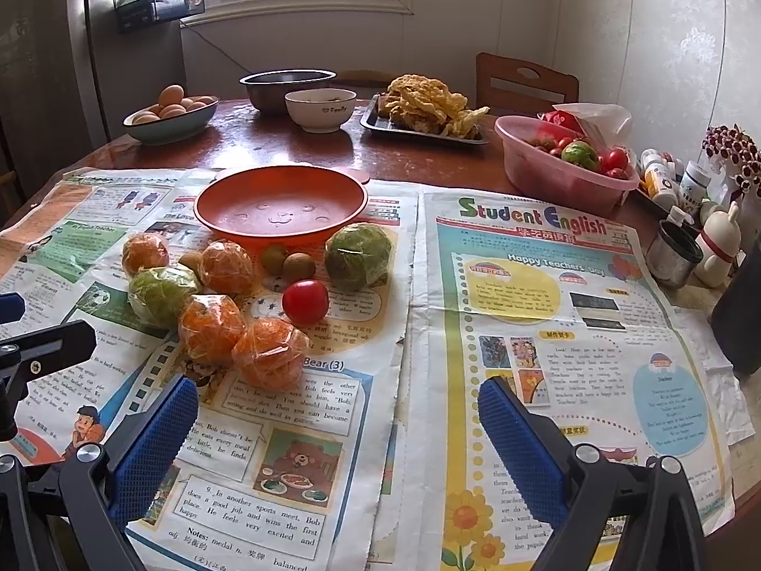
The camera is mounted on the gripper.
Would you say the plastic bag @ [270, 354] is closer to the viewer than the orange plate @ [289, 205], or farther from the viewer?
closer
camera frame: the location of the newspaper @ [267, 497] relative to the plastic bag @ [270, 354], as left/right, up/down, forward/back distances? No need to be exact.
left 0 cm, then down 7 cm, then back 3 cm
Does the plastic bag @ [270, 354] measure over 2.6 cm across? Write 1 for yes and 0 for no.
1
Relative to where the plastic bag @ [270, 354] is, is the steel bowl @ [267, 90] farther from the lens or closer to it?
farther
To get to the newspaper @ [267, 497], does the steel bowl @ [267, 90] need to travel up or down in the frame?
down
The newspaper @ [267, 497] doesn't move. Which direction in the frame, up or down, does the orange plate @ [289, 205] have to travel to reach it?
down
